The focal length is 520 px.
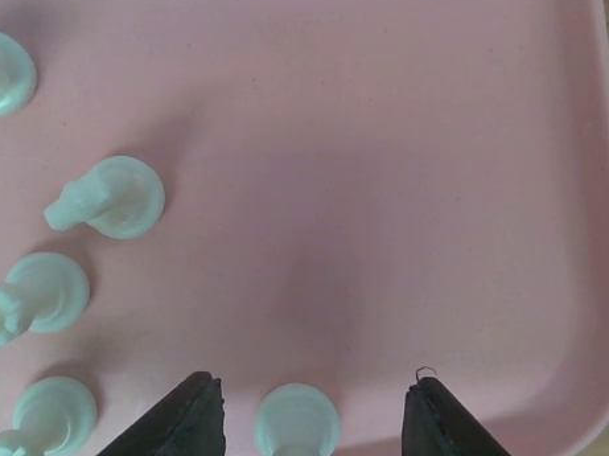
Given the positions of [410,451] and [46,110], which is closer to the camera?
[410,451]

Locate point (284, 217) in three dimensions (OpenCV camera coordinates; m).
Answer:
(-0.005, -0.002, 0.119)

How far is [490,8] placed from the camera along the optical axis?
0.387ft

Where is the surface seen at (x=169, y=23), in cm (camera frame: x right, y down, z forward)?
(-3.0, -4.6, 11.5)

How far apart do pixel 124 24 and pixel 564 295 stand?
12.0cm

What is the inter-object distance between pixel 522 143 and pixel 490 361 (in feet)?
0.172

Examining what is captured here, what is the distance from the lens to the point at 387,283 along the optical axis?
12.1cm

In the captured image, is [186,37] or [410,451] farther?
[186,37]

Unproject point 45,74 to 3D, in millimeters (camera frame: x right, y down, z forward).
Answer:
(-58, -34, 115)

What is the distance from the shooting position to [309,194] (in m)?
0.119

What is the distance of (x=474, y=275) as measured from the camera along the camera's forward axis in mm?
122

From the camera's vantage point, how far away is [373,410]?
123 millimetres

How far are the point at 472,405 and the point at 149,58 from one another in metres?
0.110

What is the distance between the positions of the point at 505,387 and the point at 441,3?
0.092 m

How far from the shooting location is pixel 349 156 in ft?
0.390

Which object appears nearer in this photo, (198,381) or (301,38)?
(198,381)

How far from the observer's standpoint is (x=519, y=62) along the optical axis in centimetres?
11.9

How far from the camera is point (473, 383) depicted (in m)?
0.124

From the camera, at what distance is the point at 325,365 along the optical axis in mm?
122

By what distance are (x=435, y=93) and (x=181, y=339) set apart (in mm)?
82

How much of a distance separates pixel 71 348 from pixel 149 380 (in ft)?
0.063
